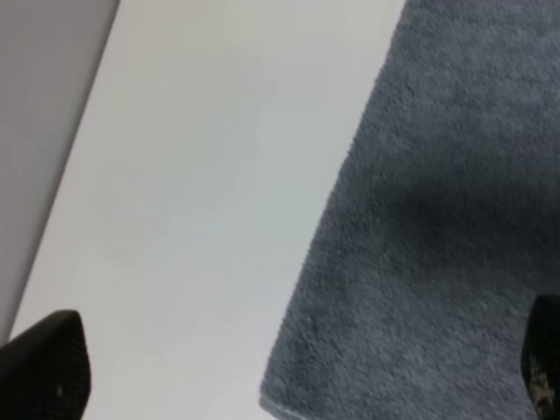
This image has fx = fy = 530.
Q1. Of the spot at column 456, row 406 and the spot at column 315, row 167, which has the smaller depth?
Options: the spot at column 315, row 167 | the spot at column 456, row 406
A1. the spot at column 456, row 406

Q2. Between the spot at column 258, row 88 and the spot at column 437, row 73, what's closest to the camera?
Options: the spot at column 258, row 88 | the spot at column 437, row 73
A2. the spot at column 437, row 73

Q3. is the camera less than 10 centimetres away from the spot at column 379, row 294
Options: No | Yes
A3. No

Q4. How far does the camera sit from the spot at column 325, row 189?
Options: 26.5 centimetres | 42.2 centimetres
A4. 26.5 centimetres

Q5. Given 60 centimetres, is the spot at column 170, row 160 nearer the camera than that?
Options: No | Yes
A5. Yes

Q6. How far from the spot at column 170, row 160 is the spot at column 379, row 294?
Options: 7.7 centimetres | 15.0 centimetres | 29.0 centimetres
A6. 15.0 centimetres

